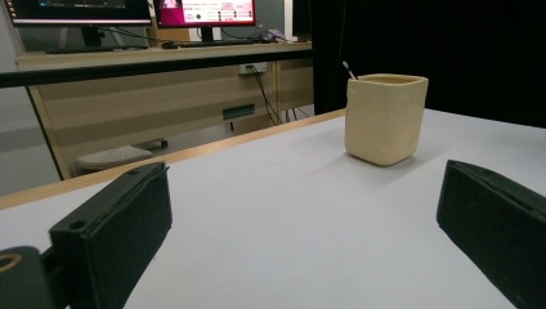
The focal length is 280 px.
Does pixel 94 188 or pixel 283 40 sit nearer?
pixel 94 188

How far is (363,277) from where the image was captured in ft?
0.675

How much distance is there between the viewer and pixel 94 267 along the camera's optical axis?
2.26 inches

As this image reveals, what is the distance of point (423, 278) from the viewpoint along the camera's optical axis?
7.99 inches

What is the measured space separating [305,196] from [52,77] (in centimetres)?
93.6

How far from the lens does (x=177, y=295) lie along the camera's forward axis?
19.7cm

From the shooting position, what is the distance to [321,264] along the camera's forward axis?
219 millimetres

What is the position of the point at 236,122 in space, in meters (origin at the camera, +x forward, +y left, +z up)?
(2.140, 0.285, 0.241)

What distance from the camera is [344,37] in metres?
1.252

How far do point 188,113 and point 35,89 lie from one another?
61.5 centimetres

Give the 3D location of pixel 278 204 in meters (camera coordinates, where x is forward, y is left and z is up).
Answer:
(0.301, -0.006, -0.053)

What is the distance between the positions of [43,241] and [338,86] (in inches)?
51.11

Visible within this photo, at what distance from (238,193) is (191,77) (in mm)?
1217

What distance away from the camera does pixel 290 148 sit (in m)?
0.445

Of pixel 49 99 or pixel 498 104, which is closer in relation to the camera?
pixel 498 104

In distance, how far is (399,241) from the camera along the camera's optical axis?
240 millimetres

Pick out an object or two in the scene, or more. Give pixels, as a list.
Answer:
- chair seat [106, 156]

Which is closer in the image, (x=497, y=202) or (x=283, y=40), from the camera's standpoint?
(x=497, y=202)
